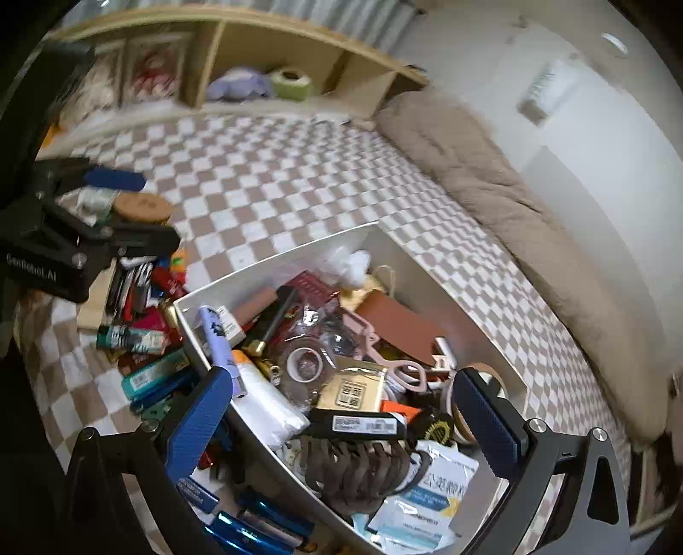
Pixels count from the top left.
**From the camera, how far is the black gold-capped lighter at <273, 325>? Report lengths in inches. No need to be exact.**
9 inches

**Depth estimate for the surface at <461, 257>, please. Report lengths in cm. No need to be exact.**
60 centimetres

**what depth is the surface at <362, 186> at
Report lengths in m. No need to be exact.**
0.59 metres

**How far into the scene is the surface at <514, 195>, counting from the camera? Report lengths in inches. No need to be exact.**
30 inches

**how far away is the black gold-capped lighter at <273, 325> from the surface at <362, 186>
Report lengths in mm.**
475 millimetres

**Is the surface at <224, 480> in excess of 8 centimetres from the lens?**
yes

